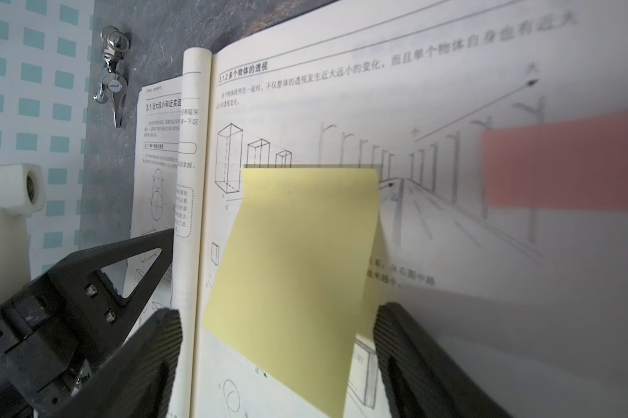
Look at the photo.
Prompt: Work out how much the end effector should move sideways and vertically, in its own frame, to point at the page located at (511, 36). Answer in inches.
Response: The gripper should go 2.6 inches right and 3.2 inches up.

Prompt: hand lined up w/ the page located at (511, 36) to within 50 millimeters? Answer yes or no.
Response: No.

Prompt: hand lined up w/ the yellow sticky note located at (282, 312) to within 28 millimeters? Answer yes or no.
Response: Yes.

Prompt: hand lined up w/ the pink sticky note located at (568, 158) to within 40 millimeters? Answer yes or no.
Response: No.

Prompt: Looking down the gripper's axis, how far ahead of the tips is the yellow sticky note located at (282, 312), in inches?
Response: Close to 0.8 inches.

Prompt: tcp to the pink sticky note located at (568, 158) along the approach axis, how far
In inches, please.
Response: 0.2 inches along the approach axis.

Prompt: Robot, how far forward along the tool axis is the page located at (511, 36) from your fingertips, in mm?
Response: 27 millimeters along the approach axis.

